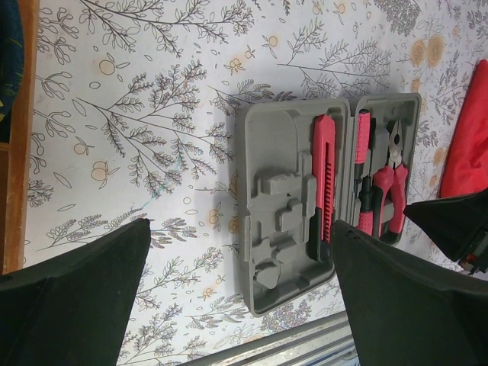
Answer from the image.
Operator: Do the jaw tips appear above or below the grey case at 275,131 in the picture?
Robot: In the picture, the jaw tips are below the grey case at 275,131.
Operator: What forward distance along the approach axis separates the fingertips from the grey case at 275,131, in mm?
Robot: 127 millimetres in the pointing direction.
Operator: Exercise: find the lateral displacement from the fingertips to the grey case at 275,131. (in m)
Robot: Just about 0.031 metres right.
